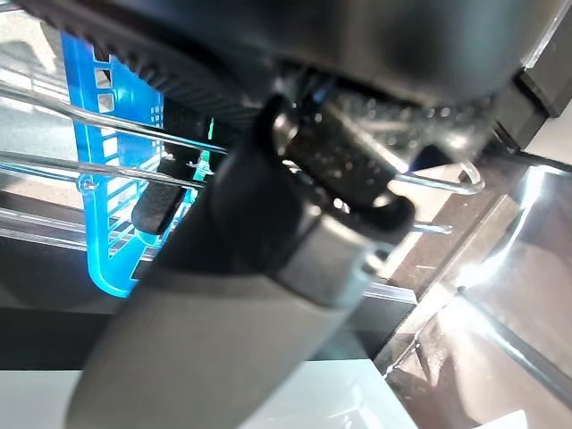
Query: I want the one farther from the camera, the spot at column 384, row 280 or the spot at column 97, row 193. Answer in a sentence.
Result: The spot at column 384, row 280, it's more distant.
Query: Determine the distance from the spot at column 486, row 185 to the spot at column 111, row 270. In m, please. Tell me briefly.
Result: 1.038 meters or so.
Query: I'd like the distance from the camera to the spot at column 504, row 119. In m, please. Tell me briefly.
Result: About 0.691 meters from the camera.
